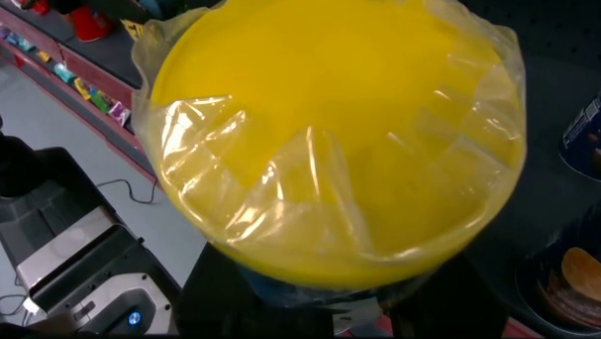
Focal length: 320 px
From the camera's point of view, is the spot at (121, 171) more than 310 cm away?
no
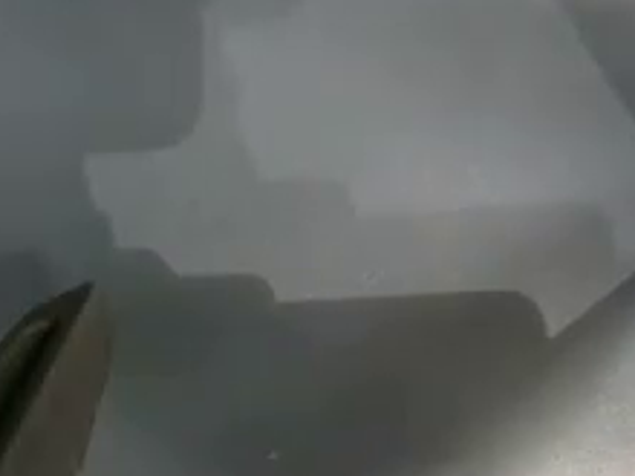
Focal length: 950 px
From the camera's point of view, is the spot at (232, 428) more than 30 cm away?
no
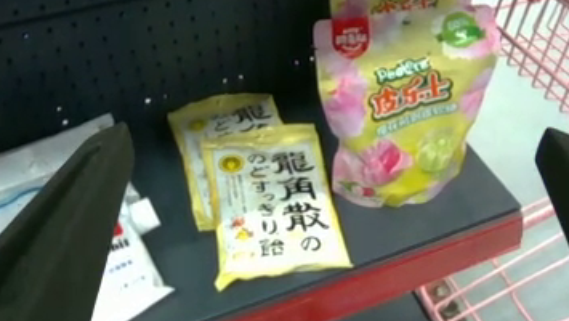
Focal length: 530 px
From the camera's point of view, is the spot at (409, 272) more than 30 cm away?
yes
